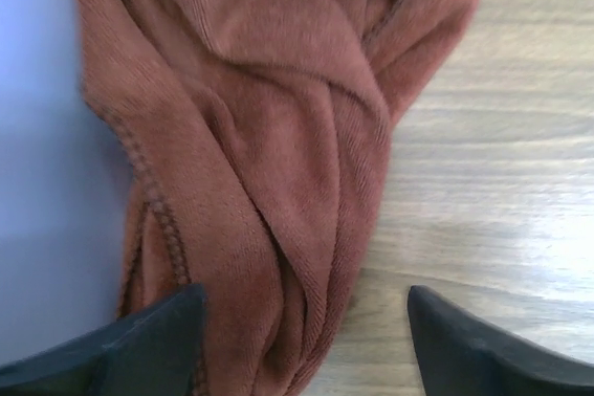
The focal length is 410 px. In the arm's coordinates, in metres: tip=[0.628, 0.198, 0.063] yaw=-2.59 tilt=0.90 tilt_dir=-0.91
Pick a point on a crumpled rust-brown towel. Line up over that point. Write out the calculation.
Crumpled rust-brown towel: at (266, 148)
Spot straight below the gripper: (305, 291)
Gap right in the picture ≈ -0.012 m
Gap up in the picture ≈ 0.052 m
Picture right, in the arm's axes = (cos(yaw), sin(yaw)) = (cos(-2.59), sin(-2.59)) = (-0.852, -0.524)
Picture up, in the arm's axes = (-sin(yaw), cos(yaw)) = (0.524, -0.852)
Move = gap right × picture right + gap up × picture up = -0.012 × (-0.852, -0.524) + 0.052 × (0.524, -0.852) = (0.037, -0.038) m
Goal = tip + move = (0.628, 0.198) + (0.037, -0.038) = (0.665, 0.160) m
Length of the move = √(0.037² + (-0.038)²) = 0.053 m
Lined up to begin with (within 0.02 m)? 0.053 ≥ 0.02, so no
